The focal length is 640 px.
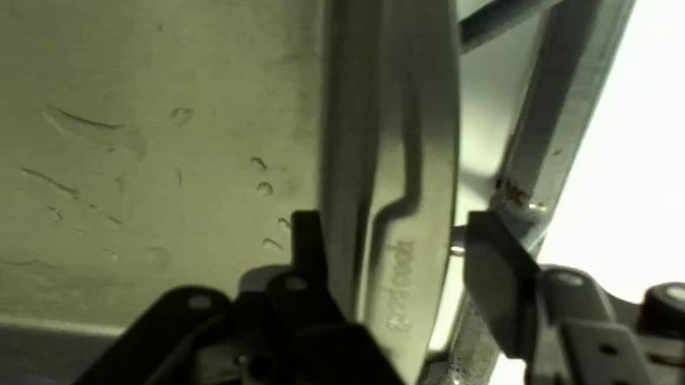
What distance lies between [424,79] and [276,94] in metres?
0.069

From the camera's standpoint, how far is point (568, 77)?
200 mm

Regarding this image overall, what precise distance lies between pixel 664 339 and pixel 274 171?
0.364ft

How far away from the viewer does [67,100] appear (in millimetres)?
183

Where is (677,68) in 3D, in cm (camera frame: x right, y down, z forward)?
(10.3, -3.9, 20.7)

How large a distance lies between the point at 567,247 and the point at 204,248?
0.137 metres

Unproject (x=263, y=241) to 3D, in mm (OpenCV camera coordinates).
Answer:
(-27, 16, 212)

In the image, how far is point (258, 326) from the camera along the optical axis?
0.397ft

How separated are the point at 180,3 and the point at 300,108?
0.044 metres

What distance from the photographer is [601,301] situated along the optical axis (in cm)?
12.5

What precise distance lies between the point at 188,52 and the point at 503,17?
0.085 m

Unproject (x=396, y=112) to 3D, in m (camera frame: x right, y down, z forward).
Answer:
(0.010, -0.016, 0.124)

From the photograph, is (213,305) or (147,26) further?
(147,26)

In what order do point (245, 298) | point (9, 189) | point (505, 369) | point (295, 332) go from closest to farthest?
point (295, 332) → point (245, 298) → point (9, 189) → point (505, 369)

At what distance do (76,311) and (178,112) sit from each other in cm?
10.5

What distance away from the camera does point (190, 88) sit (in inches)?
6.99

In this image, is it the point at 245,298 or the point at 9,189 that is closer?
the point at 245,298

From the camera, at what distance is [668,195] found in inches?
9.28

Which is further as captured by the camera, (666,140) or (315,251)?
(666,140)

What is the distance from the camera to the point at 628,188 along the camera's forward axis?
235mm

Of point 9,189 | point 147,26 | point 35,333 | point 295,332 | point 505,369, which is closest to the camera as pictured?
point 295,332

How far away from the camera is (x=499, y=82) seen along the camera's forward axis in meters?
0.207

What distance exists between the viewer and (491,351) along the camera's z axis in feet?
0.875
